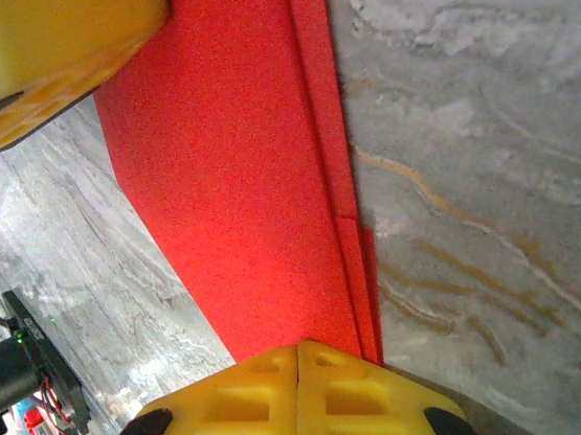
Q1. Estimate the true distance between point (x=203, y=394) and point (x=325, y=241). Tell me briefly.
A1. Estimated: 3.4 cm.

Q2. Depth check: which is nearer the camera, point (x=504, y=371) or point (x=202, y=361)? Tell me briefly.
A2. Point (x=504, y=371), it seems.

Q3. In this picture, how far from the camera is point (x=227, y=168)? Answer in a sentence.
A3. The depth is 9.0 cm.

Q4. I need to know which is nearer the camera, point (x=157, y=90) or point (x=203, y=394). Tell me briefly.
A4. Should be point (x=203, y=394).

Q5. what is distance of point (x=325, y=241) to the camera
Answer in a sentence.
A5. It's 7.6 cm away.

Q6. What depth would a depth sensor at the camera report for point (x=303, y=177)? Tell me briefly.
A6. Depth: 7.5 cm.

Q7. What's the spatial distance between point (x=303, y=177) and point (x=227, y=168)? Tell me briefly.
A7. Estimated: 2.3 cm.

